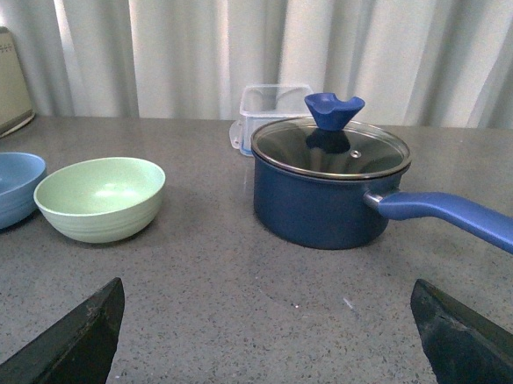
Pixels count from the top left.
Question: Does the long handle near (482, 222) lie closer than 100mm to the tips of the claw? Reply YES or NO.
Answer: NO.

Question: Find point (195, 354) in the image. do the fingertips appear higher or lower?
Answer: Higher.

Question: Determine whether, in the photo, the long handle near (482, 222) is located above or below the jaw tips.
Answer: Above.

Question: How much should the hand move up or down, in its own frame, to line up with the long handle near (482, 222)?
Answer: Down 62mm.

